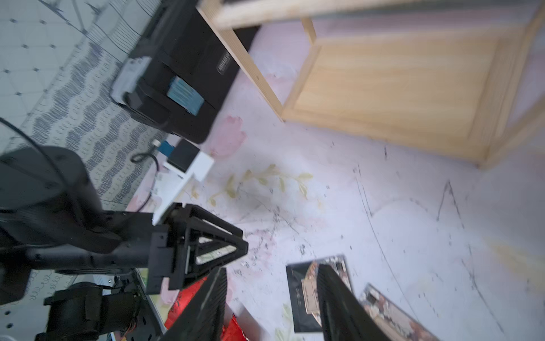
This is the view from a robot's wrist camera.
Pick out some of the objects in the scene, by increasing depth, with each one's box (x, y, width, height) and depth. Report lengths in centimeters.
1. dark rectangular card: [286, 255, 65, 78]; 28.2 cm
2. black toolbox: [116, 0, 143, 143]; 41.2 cm

